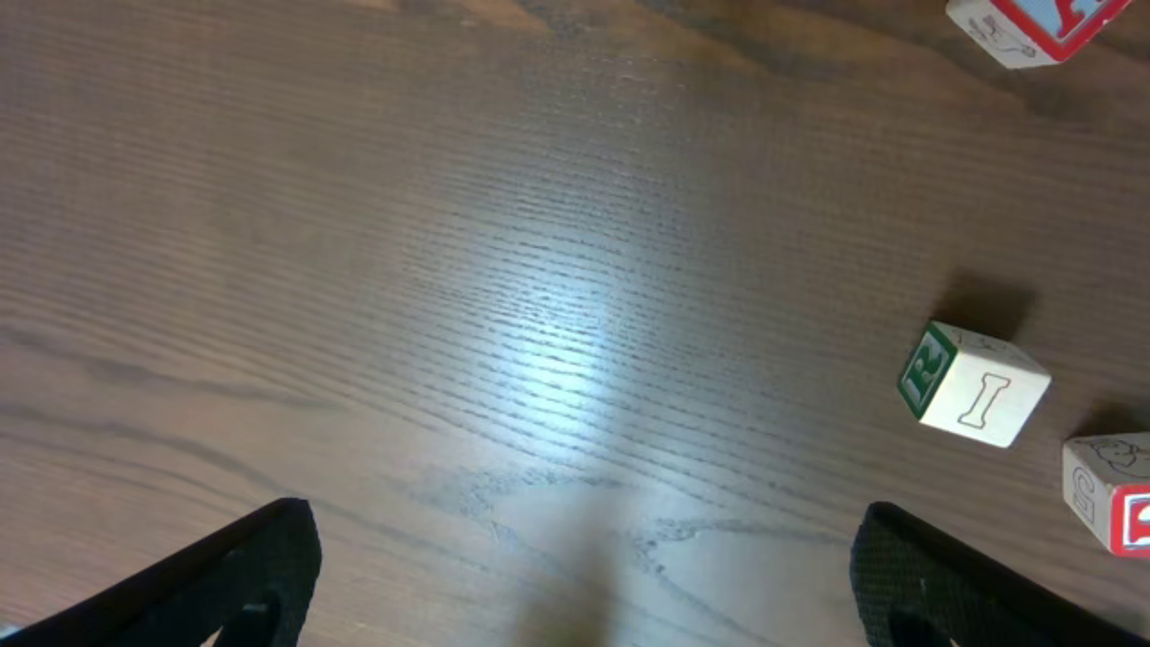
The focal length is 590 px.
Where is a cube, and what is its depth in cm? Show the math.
Position in the image: (1104, 459)
Opposite edges: (1105, 437), (1105, 545)
Span in the image = 545 - 437 = 108 px
True span: about 3.9 cm
Depth = focal length * true span / span in the image = 590 * 3.9 / 108 = 21.3 cm
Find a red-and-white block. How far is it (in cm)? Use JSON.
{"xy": [1032, 33], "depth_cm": 15.6}
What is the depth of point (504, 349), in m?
0.258
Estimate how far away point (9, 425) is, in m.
0.343
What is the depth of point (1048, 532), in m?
0.238
